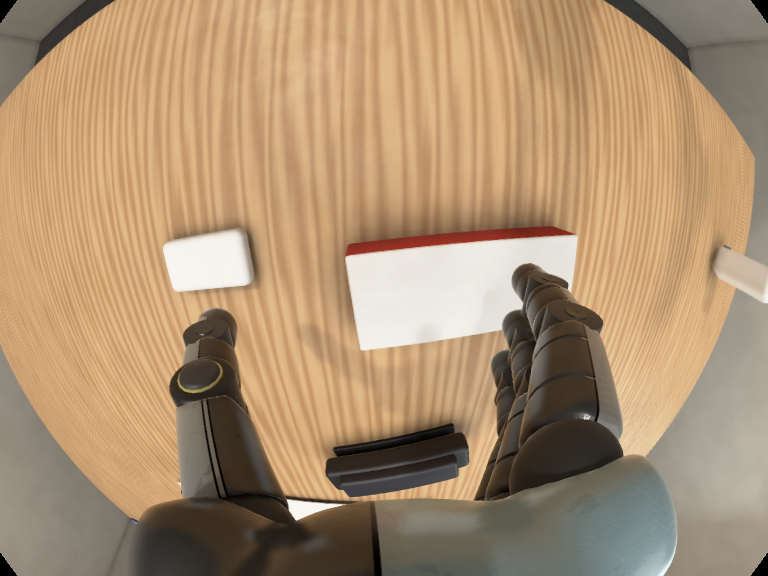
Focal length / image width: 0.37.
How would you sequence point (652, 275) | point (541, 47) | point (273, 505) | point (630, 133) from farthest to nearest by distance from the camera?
point (652, 275) > point (630, 133) > point (541, 47) > point (273, 505)

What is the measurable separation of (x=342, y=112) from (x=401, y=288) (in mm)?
163

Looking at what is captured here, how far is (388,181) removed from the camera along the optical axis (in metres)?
0.24

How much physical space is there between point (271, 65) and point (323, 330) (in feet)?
0.89

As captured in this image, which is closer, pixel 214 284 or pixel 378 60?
pixel 378 60

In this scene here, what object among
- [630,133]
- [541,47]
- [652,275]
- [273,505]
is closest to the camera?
[273,505]

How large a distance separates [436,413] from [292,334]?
21.7cm

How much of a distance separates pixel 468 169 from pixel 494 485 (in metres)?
0.25

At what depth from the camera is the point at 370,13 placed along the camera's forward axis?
172 millimetres

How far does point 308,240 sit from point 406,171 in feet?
0.36

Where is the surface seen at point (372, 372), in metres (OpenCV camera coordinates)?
(-0.013, 0.098, 0.315)

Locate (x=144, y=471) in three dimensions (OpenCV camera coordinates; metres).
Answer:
(-0.613, 0.470, 0.419)

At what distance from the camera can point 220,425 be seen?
0.07 meters

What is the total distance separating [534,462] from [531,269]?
0.12m

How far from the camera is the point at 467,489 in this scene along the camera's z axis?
45.8cm

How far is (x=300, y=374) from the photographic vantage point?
1.018 ft

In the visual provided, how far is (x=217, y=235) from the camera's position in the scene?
0.22m

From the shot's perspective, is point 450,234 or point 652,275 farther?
point 652,275

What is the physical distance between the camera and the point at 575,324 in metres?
0.07

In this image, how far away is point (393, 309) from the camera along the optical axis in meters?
0.24

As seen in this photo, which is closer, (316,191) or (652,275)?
(316,191)

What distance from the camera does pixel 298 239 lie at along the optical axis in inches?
9.92

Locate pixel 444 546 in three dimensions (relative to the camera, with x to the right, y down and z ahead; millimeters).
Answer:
(6, 26, 19)
